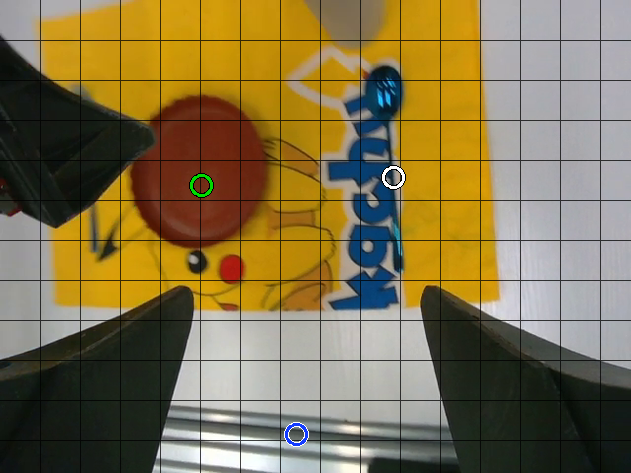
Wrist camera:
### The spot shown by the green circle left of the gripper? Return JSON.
{"estimate": true}

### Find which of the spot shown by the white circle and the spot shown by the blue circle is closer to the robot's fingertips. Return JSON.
{"estimate": "spot shown by the white circle"}

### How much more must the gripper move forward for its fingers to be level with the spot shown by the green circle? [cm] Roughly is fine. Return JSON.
{"estimate_cm": 26}

